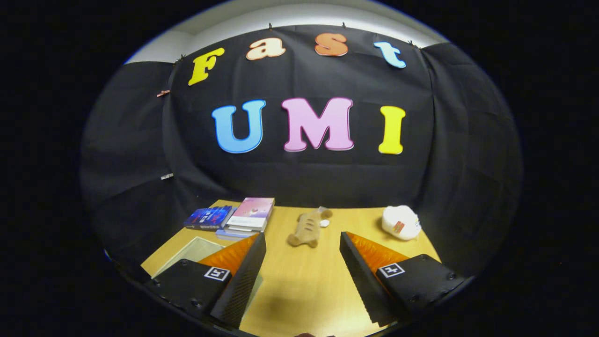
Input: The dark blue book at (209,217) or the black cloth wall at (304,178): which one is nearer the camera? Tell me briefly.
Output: The nearer one is the dark blue book.
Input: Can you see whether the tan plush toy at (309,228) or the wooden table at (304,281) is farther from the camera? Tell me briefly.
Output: The tan plush toy, it's more distant.
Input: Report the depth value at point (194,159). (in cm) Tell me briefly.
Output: It's about 85.0cm away.
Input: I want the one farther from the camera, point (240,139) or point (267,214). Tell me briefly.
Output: That would be point (240,139).
